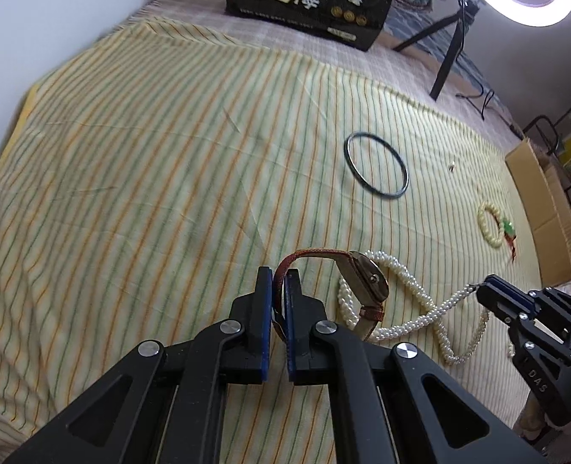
[request] Which sits closer to the camera, the watch at pixel 364,281 or the spot at pixel 492,248, in this frame?
A: the spot at pixel 492,248
B: the watch at pixel 364,281
[reply] B: the watch at pixel 364,281
[request] Which is the more distant of the spot at pixel 420,143 and the spot at pixel 75,283?
A: the spot at pixel 420,143
B: the spot at pixel 75,283
[reply] A: the spot at pixel 420,143
[request] Is the spot at pixel 161,225 out past 20 cm from the camera?
A: No
B: Yes
[reply] A: No
[request] which one closer to camera, the spot at pixel 203,156 or the spot at pixel 267,400?
A: the spot at pixel 267,400
B: the spot at pixel 203,156
[reply] A: the spot at pixel 267,400
[request] Is the separation between the spot at pixel 126,293 and the camera under 5 cm?
A: Yes
B: No
[reply] B: No
[request] Could you tell me how far apart the watch at pixel 364,281 and the spot at pixel 420,143 really are?
A: 21.3 cm
B: 14.8 cm
C: 30.5 cm
D: 43.7 cm
[reply] A: 21.3 cm
[request] Distance between the spot at pixel 267,400 and the spot at pixel 161,225 please
A: 12.1 cm
B: 6.8 cm
[reply] A: 12.1 cm
[request] Determine the distance from the spot at pixel 75,283 to the spot at pixel 126,293.
A: 7.1 cm
B: 3.6 cm
[reply] B: 3.6 cm
